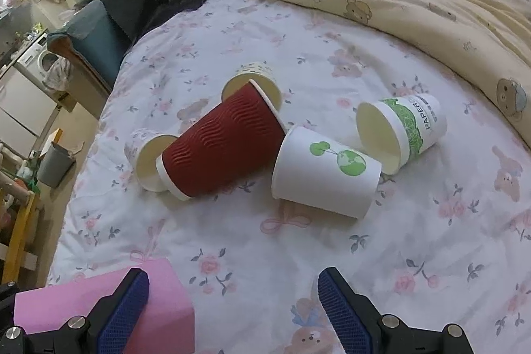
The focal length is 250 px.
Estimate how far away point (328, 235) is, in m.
0.212
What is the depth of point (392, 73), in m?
0.246
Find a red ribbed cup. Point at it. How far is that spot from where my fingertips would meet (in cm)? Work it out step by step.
Where the fingertips would meet: pixel (235, 273), depth ≈ 12.9 cm
Red ribbed cup: pixel (237, 138), depth ≈ 21.7 cm
Forward = object depth - fingertip depth = 21.7 - 12.9 = 8.8 cm
Right of the fingertips ≈ 0.3 cm
Down from the fingertips ≈ -9.5 cm
Total distance = √(forward² + right² + down²) = √(8.8² + 0.3² + (-9.5)²) = 13.0 cm
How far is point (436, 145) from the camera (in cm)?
19.3
